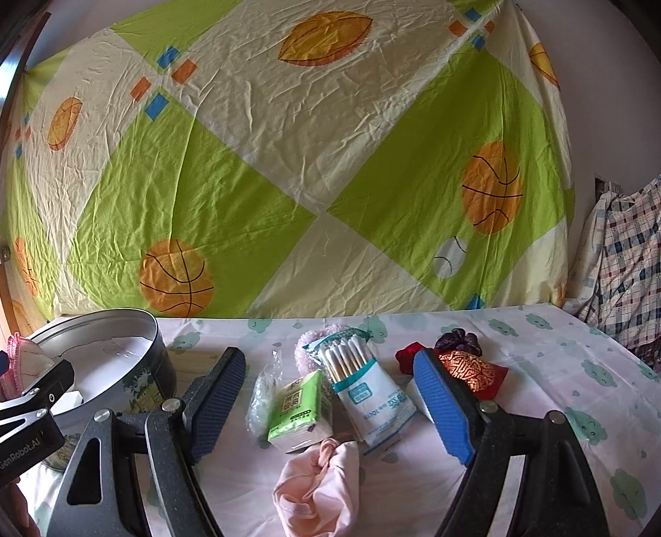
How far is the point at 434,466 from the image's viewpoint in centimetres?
15.2

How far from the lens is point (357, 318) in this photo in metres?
0.415

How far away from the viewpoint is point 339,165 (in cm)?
35.3

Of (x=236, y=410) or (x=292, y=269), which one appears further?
(x=292, y=269)

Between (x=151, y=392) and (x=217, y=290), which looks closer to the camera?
(x=151, y=392)

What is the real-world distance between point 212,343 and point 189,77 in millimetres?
426

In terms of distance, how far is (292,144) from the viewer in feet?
1.117

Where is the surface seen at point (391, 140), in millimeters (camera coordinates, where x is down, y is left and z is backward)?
(-186, -88, -346)

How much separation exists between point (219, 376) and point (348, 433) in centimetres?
14.5

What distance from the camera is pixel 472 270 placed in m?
0.417

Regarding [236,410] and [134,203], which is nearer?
[236,410]

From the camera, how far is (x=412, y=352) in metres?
0.274

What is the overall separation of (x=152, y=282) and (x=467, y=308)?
0.563m

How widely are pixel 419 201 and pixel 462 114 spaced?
0.583 feet

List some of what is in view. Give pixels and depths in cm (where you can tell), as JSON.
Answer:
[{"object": "clear bag", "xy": [263, 398]}, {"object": "cotton swab pack", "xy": [360, 380], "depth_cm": 21.1}, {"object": "pink sock", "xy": [321, 492], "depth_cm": 11.7}, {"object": "green tissue pack", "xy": [300, 406], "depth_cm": 18.6}, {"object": "red pouch", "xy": [472, 372], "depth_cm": 21.7}, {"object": "tin", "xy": [153, 359], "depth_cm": 21.0}]

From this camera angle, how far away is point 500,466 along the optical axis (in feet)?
0.138

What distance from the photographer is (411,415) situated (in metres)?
0.198

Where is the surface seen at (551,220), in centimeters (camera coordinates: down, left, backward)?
(-9.5, -41.0, -36.0)
